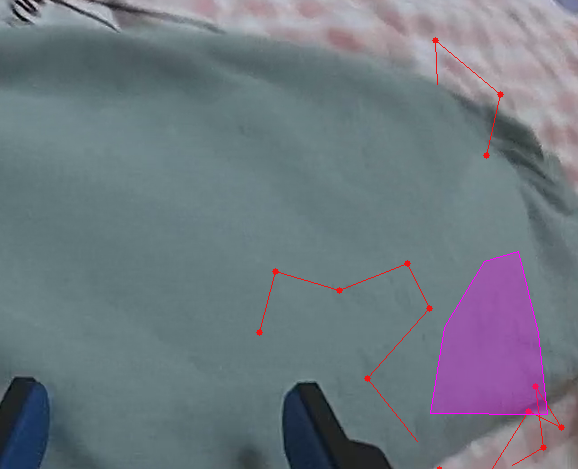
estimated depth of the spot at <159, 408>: 13.9 cm
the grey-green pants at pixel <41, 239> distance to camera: 15.3 cm
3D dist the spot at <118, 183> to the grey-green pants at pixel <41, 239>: 3.5 cm
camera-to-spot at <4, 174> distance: 15.7 cm
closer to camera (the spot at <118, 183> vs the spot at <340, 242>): the spot at <118, 183>
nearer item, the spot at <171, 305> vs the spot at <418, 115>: the spot at <171, 305>
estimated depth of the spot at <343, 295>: 19.8 cm
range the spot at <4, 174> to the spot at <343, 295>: 12.4 cm
